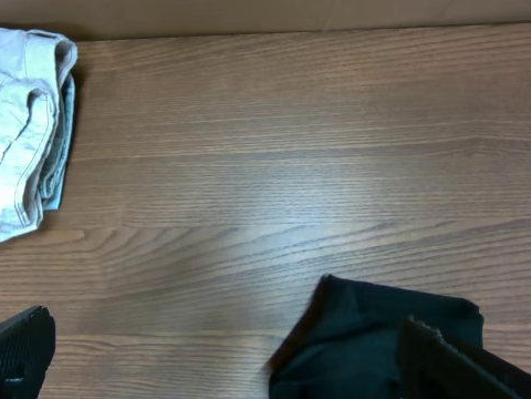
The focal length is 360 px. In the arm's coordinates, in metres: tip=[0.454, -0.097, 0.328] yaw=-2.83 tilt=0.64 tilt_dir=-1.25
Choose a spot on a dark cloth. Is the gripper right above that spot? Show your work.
Dark cloth: at (339, 365)
Where the gripper would land: (228, 281)
Error right in the image ~ 0.123 m
Error up in the image ~ -0.087 m
Image right, in the arm's axes = (cos(yaw), sin(yaw)) = (cos(-2.83), sin(-2.83)) = (-0.952, -0.307)
Image up, in the arm's axes = (-sin(yaw), cos(yaw)) = (0.307, -0.952)
Move = error right * image right + error up * image up = 0.123 * (-0.952, -0.307) + (-0.087) * (0.307, -0.952) = (-0.144, 0.045) m
New position = tip + move = (0.454, -0.097) + (-0.144, 0.045) = (0.310, -0.052) m
Distance to move = sqrt((-0.144)**2 + 0.045**2) = 0.151 m
Lined up (within 0.02 m)? 0.151 >= 0.02, so no
